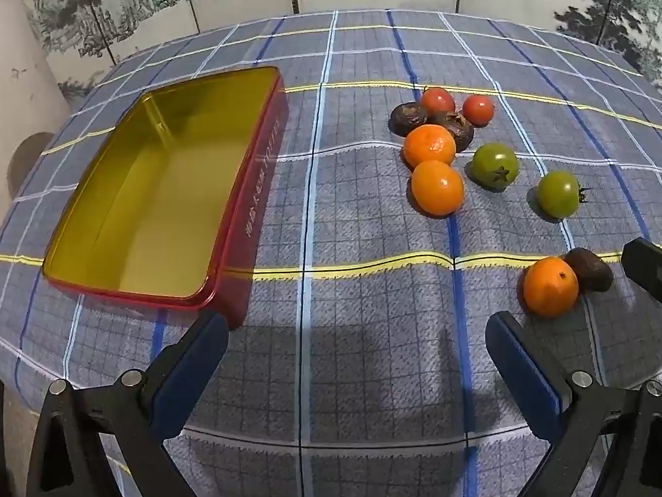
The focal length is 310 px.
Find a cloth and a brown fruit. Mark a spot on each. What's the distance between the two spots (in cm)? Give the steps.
Cloth: at (355, 405), depth ≈ 14.2 cm
Brown fruit: at (458, 126), depth ≈ 23.9 cm
Offset across the image ≈ 19.8 cm
Depth offset = 23.9 - 14.2 = 9.7 cm
Total distance = sqrt(offset across the image^2 + depth offset^2) = sqrt(19.8^2 + 9.7^2) = 22.0 cm
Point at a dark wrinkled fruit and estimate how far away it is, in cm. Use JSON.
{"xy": [594, 275], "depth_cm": 15.0}
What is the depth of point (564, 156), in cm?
24.8
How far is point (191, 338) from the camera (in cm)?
8.0
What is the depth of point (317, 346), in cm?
16.4
